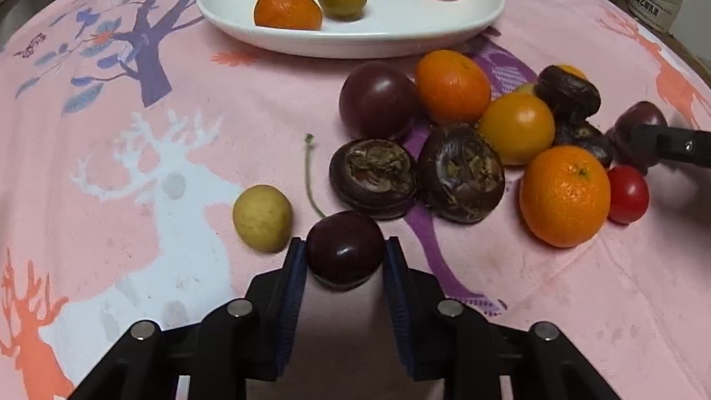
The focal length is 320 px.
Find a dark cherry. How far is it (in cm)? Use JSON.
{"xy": [345, 250], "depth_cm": 10.8}
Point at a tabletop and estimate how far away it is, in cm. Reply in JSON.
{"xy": [583, 338], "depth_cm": 9.4}
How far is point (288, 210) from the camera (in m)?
0.125
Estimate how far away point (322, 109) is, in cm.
17.3
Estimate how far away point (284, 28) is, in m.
0.175
